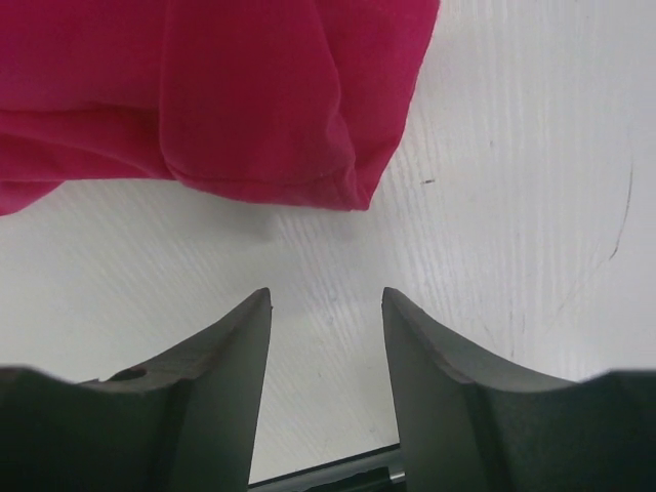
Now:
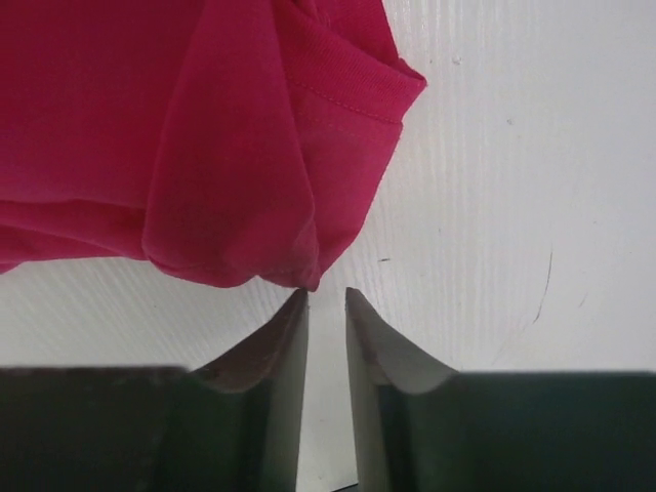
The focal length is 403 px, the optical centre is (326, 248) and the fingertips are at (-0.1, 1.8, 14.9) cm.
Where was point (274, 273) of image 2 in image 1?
[303, 187]
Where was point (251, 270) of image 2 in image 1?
[277, 184]
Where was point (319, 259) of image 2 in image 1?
[357, 176]
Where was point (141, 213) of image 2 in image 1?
[156, 115]
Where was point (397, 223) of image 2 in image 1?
[440, 137]
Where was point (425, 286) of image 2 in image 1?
[477, 213]
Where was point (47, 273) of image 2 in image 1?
[82, 201]
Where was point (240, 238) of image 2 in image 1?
[262, 144]
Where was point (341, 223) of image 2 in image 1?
[378, 131]
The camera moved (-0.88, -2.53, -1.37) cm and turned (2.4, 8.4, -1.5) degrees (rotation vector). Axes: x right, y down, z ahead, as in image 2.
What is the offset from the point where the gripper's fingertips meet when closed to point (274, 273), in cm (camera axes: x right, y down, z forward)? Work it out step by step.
Match in image 1: (303, 187)
Lens distortion: small
With the camera's turn undone = (303, 187) rotated by (-2.4, -8.4, 1.5) degrees = (245, 202)
Shift in y = 202 − 273 = -71 px
Pixels from centre = 202 − 248 = -46 px
Depth = (focal length × move down − pixels from centre × move ahead) ÷ shift = (403 × (-2.53) − (-46) × (-1.37)) ÷ (-71) = (-1019.59 − 63.02) ÷ (-71) = -1082.61 ÷ (-71) = 15.2 cm
Right of the camera = (x − centre x) × depth ÷ focal length = (274 − 326) × 15.2 ÷ 403 = -2.0 cm
Down from the camera = (y − centre y) × depth ÷ focal length = (273 − 248) × 15.2 ÷ 403 = 0.9 cm
Offset = (right, down, depth) − fingertips = (-2.0, 0.9, 15.2) − (-0.1, 1.8, 14.9) = (-1.9, -0.9, 0.3) cm
If I closed now, would that point be between the fingertips? maybe
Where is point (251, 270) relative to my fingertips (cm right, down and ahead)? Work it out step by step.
Match in image 1: (277, 184)
Lens distortion: small
With the camera's turn undone = (277, 184) rotated by (-2.4, -8.4, 1.5) degrees = (218, 198)
Shift in y = 198 − 270 = -72 px
Pixels from centre = 198 − 248 = -50 px
Depth = (focal length × move down − pixels from centre × move ahead) ÷ shift = (403 × (-2.53) − (-50) × (-1.37)) ÷ (-72) = (-1019.59 − 68.5) ÷ (-72) = -1088.09 ÷ (-72) = 15.1 cm
Right of the camera = (x − centre x) × depth ÷ focal length = (251 − 326) × 15.1 ÷ 403 = -2.8 cm
Down from the camera = (y − centre y) × depth ÷ focal length = (270 − 248) × 15.1 ÷ 403 = 0.8 cm
Offset = (right, down, depth) − fingertips = (-2.8, 0.8, 15.1) − (-0.1, 1.8, 14.9) = (-2.7, -1.0, 0.2) cm
If I closed now, would that point be between the fingertips? maybe
